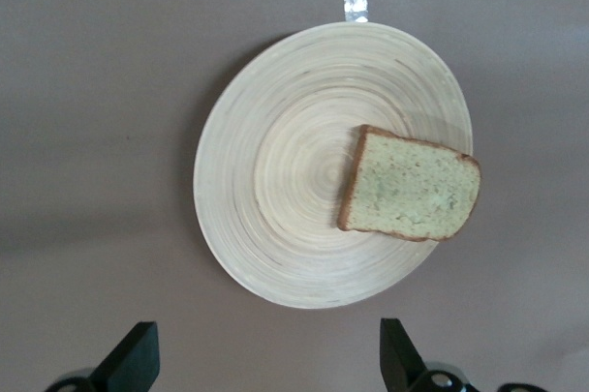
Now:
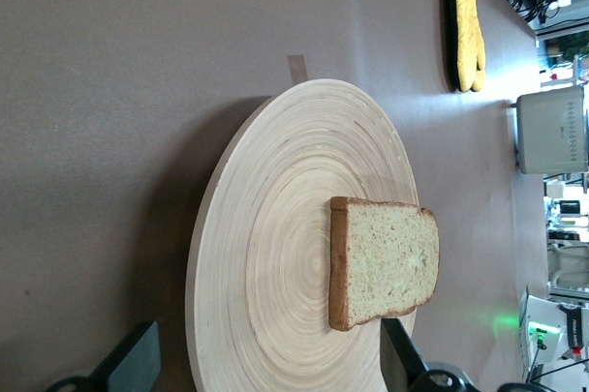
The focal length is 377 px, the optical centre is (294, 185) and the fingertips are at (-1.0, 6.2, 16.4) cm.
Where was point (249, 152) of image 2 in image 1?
[258, 79]
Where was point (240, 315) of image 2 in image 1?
[245, 188]
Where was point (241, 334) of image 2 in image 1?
[243, 199]
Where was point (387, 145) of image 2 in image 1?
[440, 86]
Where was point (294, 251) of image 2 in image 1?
[310, 158]
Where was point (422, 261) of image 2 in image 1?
[449, 204]
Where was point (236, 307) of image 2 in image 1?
[241, 182]
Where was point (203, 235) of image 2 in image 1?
[207, 128]
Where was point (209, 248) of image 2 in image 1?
[214, 138]
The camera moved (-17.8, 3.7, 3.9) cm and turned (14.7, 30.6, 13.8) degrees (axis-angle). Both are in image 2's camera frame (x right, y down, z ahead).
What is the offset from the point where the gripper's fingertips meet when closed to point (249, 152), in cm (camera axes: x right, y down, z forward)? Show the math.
In image 1: (258, 79)
Lens distortion: small
With the camera's turn undone = (258, 79) rotated by (-14.7, -30.6, -13.8) degrees = (8, 209)
Parallax in x = 8 - 249 = -241 px
Pixels from centre = 8 - 294 = -286 px
Depth = (focal length * move right - pixels from centre * move ahead) / parallax = (377 * (-17.8) - (-286) * 3.9) / (-241) = (-6710.6 - (-1115.4)) / (-241) = -5595.2 / (-241) = 23.2 cm
Right of the camera = (x - centre x) * depth / focal length = (249 - 294) * 23.2 / 377 = -2.8 cm
Down from the camera = (y - centre y) * depth / focal length = (152 - 185) * 23.2 / 377 = -2.0 cm
From the fingertips = (right, down, depth) - fingertips = (-2.8, -2.0, 23.2) - (-1.0, 6.2, 16.4) = (-1.8, -8.2, 6.8) cm
Between the fingers? no
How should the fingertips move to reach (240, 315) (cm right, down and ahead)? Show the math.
In image 1: (245, 188)
Lens distortion: small
With the camera's turn undone = (245, 188) rotated by (-14.7, -30.6, -13.8) degrees = (9, 348)
Parallax in x = 9 - 240 = -231 px
Pixels from centre = 9 - 294 = -285 px
Depth = (focal length * move right - pixels from centre * move ahead) / parallax = (377 * (-17.8) - (-285) * 3.9) / (-231) = (-6710.6 - (-1111.5)) / (-231) = -5599.1 / (-231) = 24.2 cm
Right of the camera = (x - centre x) * depth / focal length = (240 - 294) * 24.2 / 377 = -3.5 cm
Down from the camera = (y - centre y) * depth / focal length = (315 - 185) * 24.2 / 377 = 8.3 cm
From the fingertips = (right, down, depth) - fingertips = (-3.5, 8.3, 24.2) - (-1.0, 6.2, 16.4) = (-2.5, 2.1, 7.8) cm
Between the fingers? no
